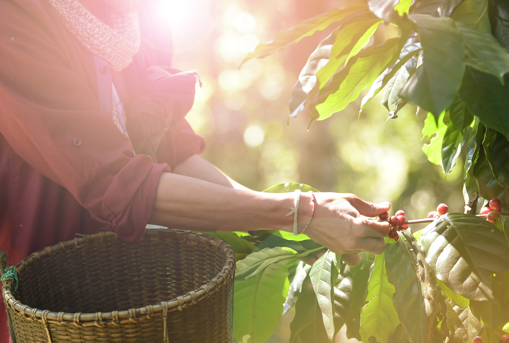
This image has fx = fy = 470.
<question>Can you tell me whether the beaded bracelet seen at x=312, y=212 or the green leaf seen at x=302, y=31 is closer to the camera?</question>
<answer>The closer one is the green leaf.</answer>
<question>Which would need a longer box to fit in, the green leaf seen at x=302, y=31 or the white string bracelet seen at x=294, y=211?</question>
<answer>The green leaf is bigger.</answer>
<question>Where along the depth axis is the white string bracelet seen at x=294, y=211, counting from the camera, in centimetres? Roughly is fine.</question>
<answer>Maybe 66 cm.</answer>
